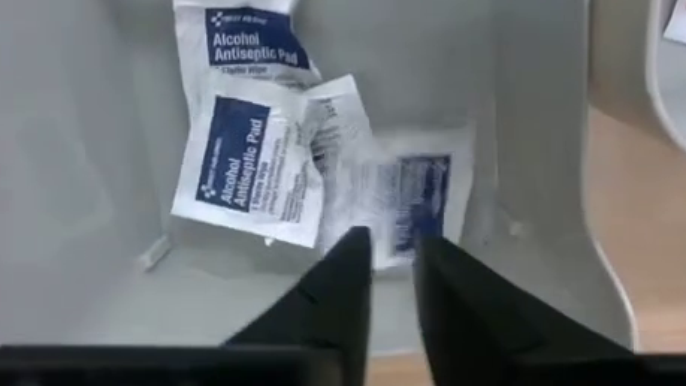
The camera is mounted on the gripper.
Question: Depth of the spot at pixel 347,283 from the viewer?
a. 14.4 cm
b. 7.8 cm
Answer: b.

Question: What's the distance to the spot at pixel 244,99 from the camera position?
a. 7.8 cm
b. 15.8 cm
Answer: b.

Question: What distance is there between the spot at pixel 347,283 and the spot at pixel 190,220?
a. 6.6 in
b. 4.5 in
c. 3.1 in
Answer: b.

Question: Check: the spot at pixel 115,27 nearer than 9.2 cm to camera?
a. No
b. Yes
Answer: a.

